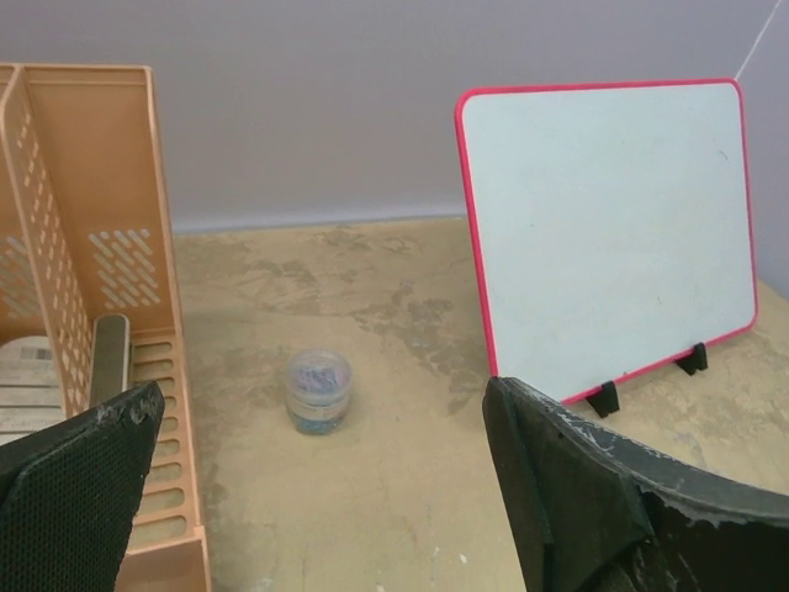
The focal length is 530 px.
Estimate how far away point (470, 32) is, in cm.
65.0
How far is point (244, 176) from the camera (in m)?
0.692
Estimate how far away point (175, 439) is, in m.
0.452
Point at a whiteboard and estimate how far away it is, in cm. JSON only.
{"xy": [604, 169], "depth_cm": 51.6}
